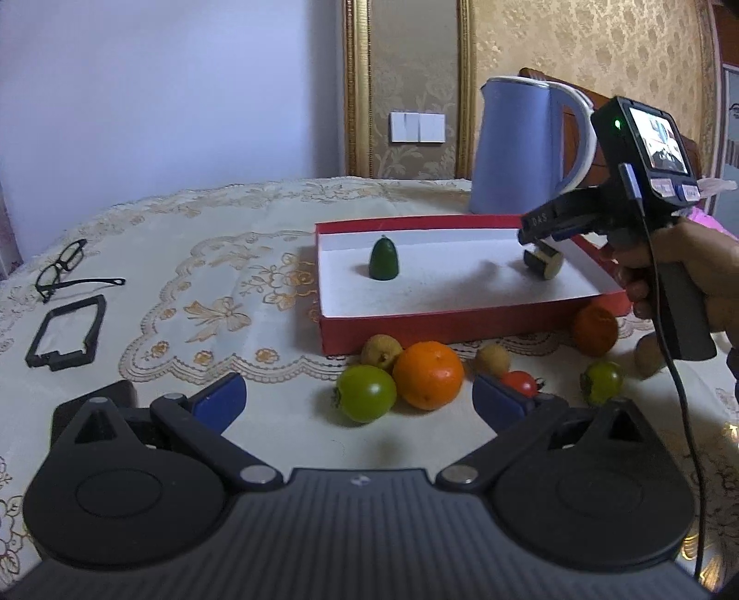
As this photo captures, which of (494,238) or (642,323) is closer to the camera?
(642,323)

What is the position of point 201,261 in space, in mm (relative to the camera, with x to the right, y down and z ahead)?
(-192, -38, 388)

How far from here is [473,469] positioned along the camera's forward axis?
0.062m

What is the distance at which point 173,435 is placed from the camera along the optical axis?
0.234ft

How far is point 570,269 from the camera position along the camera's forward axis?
1.175 ft

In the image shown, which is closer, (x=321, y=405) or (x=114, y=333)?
(x=321, y=405)

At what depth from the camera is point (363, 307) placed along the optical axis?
0.300m

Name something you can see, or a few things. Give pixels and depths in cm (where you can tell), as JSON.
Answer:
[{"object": "lace tablecloth", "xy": [207, 258]}, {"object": "black-rimmed glasses", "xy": [60, 268]}, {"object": "round green fruit", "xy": [367, 392], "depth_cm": 18.7}]

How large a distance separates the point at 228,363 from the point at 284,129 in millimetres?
863

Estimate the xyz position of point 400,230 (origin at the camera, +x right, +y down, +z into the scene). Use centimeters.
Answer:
(4.8, -7.3, 40.1)

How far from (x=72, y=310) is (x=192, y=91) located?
778mm

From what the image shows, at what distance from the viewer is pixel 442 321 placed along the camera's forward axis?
24.1 centimetres

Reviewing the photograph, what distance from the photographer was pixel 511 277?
341 mm

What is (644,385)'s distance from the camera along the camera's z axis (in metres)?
0.198

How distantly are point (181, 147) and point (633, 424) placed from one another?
3.549 feet

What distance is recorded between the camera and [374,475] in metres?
0.061

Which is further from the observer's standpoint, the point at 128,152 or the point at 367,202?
the point at 128,152

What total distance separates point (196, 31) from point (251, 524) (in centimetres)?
110.1
